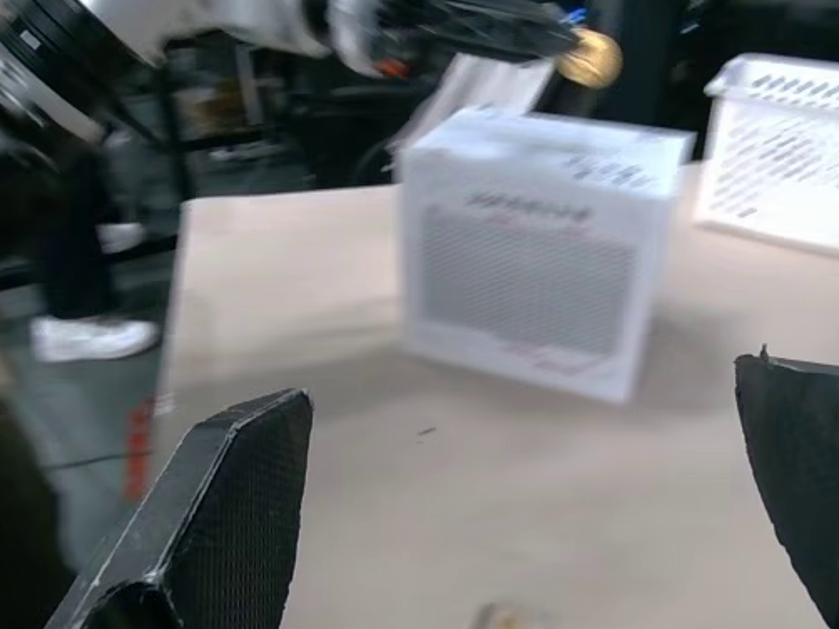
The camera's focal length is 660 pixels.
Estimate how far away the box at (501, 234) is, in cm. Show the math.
Real size ≈ 16.3 cm
Endpoints: (400, 211), (657, 271)
Apparent size = √((657 − 400)² + (271 − 211)²) = 264 px
Depth = focal length × real size / apparent size = 660 × 16.3 / 264 = 40.8 cm
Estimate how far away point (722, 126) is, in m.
0.58
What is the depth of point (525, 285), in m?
0.40
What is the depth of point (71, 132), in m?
0.32
